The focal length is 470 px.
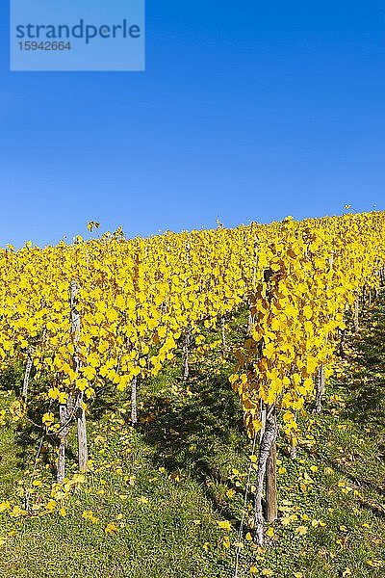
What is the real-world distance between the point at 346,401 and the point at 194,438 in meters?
3.49

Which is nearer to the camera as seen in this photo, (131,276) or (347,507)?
(347,507)

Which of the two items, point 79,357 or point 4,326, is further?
point 4,326

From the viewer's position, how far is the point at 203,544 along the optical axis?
5.93 meters

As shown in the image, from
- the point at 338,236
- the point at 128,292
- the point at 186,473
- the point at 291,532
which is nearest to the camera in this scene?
the point at 291,532

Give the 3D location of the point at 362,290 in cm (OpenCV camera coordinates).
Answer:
(634, 5, 1767)

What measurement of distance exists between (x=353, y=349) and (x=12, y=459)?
8.79m

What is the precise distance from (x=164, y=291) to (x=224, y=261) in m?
5.23

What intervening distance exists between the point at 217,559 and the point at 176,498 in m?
1.23

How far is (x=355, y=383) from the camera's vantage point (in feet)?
34.9

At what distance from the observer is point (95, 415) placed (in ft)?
31.7

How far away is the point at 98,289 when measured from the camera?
323 inches

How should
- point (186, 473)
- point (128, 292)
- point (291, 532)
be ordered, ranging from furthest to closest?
point (128, 292) → point (186, 473) → point (291, 532)

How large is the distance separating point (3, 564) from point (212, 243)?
1275cm

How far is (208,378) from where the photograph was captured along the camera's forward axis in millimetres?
11258

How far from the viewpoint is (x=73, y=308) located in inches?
310

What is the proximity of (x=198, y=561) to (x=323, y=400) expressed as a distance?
5.07 m

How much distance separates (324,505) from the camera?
6746 mm

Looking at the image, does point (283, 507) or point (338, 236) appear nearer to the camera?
point (283, 507)

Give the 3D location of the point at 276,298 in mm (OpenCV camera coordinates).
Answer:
(1013, 110, 5699)

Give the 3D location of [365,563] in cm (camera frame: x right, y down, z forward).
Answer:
(209, 331, 572)

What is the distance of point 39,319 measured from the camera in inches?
372

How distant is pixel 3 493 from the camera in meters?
7.30
